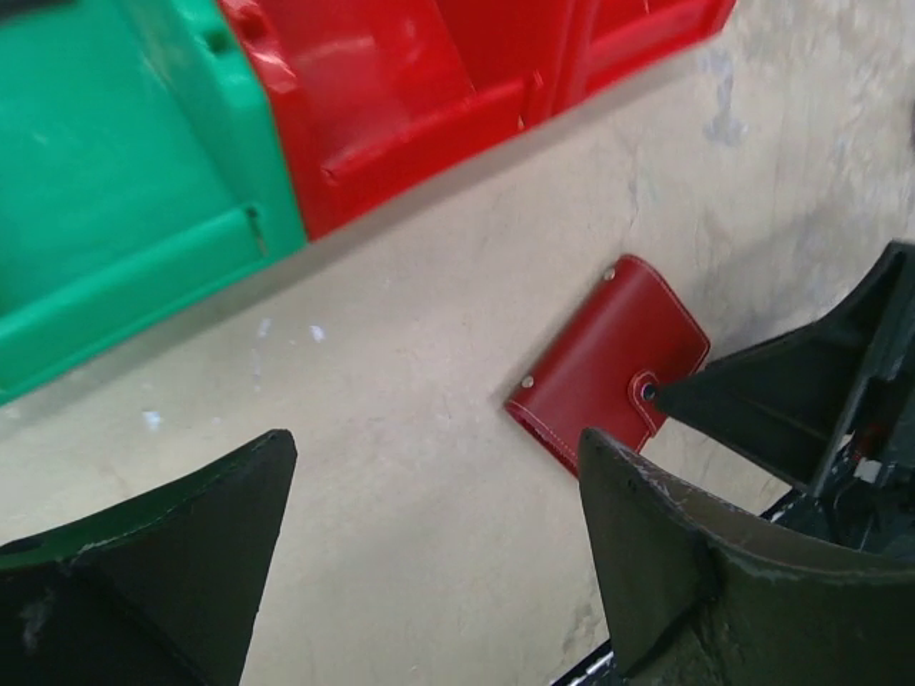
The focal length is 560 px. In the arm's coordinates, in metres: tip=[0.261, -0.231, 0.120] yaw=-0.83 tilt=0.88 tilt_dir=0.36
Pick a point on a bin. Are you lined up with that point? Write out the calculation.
Bin: at (408, 143)
Spot straight below the gripper: (342, 397)
Gap right in the image ~ 0.012 m
Gap up in the image ~ 0.098 m
Image right, in the arm's axes = (cos(yaw), sin(yaw)) = (cos(-0.83), sin(-0.83)) = (0.675, -0.738)
Image up, in the arm's axes = (-sin(yaw), cos(yaw)) = (0.738, 0.675)
Move = gap right * image right + gap up * image up = 0.012 * (0.675, -0.738) + 0.098 * (0.738, 0.675) = (0.080, 0.057) m
Goal = tip + move = (0.261, -0.231) + (0.080, 0.057) = (0.341, -0.174) m
Distance to move = sqrt(0.080**2 + 0.057**2) = 0.098 m
Lined up (within 0.02 m)? 0.098 >= 0.02, so no
